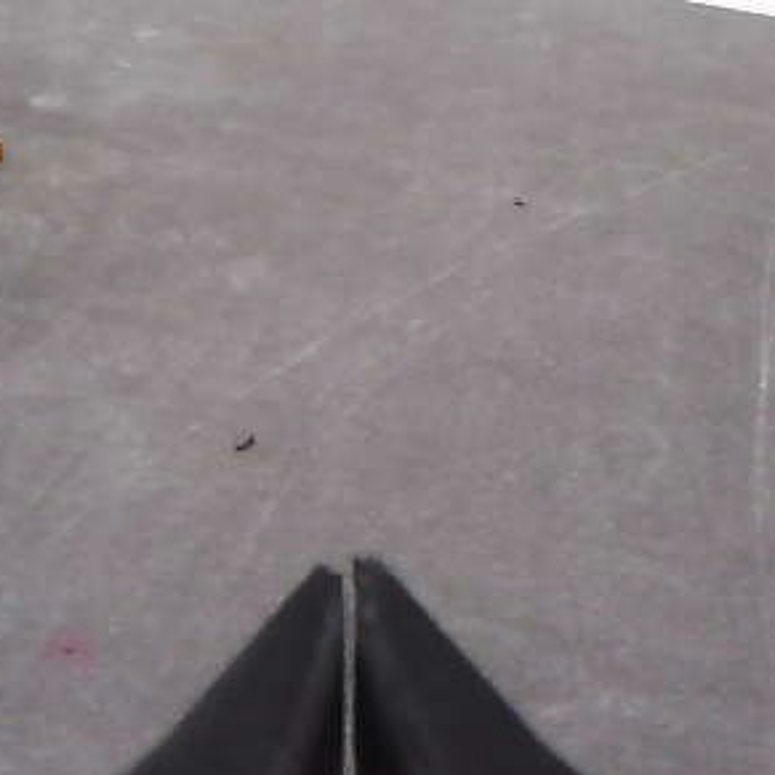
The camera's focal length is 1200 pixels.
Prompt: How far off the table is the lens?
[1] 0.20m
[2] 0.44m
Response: [1] 0.20m

